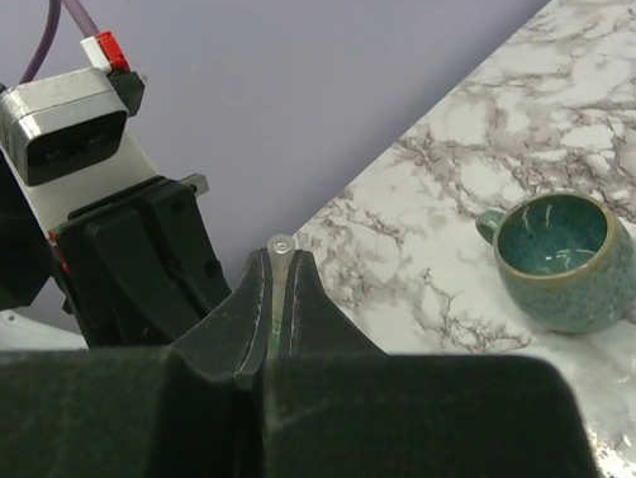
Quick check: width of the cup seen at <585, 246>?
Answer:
About 9.8 cm
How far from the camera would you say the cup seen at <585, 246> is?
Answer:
About 44.8 cm
